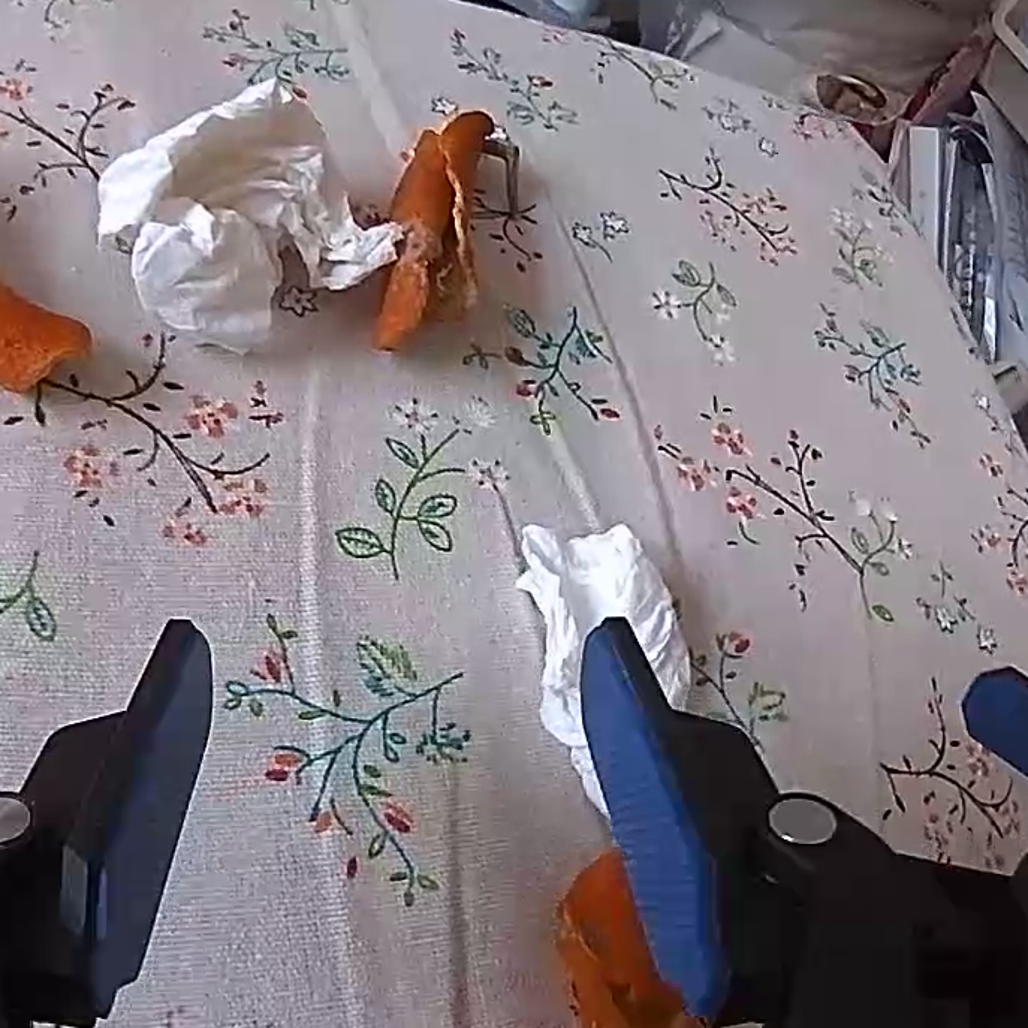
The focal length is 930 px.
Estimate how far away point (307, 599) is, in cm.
17.5
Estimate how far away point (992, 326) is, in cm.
77.0
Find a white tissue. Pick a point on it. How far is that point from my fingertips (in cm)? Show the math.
Where the fingertips would meet: pixel (386, 650), depth ≈ 13.1 cm
White tissue: pixel (241, 183), depth ≈ 19.6 cm
Forward = object depth - fingertip depth = 19.6 - 13.1 = 6.5 cm
Right of the fingertips ≈ -3.2 cm
Down from the fingertips ≈ -8.4 cm
Distance = sqrt(forward^2 + right^2 + down^2) = sqrt(6.5^2 + (-3.2)^2 + (-8.4)^2) = 11.1 cm
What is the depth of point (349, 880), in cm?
14.5
